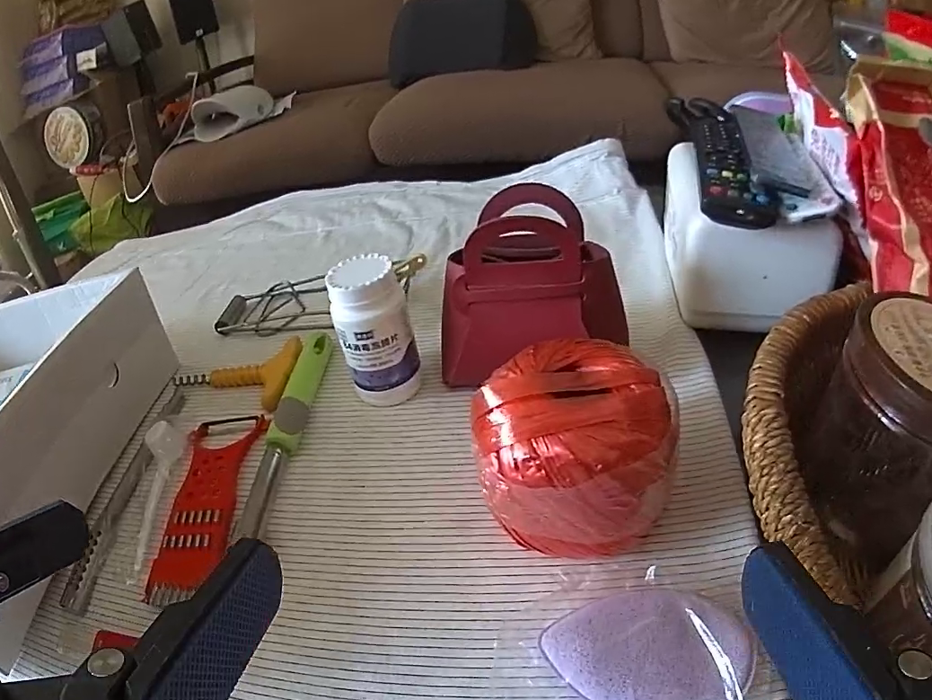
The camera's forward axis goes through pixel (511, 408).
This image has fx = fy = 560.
Compute the position of the white pill bottle relative to the camera in inches. Axis convention: x right, y down, z forward.

(-3.3, -2.1, 12.4)

Please provide the camera-relative position of the lilac sponge as an (x, y, z) triple in inches, using the convention x right, y down, z forward.

(2.3, 4.5, 8.2)

